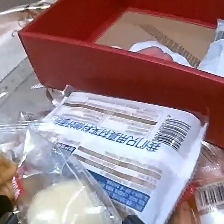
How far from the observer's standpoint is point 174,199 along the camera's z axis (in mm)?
161

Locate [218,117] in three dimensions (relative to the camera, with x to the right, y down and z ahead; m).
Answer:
(0.080, 0.002, 0.204)

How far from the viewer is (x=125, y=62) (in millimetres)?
219

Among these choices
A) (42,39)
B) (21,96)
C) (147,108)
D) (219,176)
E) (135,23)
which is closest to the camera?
(219,176)

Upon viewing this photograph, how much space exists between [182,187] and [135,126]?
0.192 feet

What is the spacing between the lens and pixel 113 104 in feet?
0.754

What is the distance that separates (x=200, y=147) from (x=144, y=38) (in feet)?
0.638

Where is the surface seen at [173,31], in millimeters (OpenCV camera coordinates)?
(78, -101, 346)

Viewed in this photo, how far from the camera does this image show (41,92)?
1.003 ft

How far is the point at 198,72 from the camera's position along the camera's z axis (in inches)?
7.45

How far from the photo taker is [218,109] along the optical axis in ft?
0.654

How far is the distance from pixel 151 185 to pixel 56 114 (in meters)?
0.112

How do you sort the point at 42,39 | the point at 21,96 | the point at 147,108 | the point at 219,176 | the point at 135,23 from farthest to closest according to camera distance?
1. the point at 135,23
2. the point at 21,96
3. the point at 42,39
4. the point at 147,108
5. the point at 219,176

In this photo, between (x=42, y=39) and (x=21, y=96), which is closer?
(x=42, y=39)

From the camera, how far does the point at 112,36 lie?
356mm

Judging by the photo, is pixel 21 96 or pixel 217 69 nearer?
pixel 217 69

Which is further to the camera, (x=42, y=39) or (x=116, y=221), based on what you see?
(x=42, y=39)

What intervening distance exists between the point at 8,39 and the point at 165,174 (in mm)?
329

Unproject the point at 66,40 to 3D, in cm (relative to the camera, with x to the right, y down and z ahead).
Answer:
(-3.8, -6.2, 24.0)

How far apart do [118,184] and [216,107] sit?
0.296ft

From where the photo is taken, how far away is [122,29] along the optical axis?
364 mm

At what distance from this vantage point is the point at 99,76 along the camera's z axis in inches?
9.81

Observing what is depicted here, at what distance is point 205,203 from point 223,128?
6.0 cm
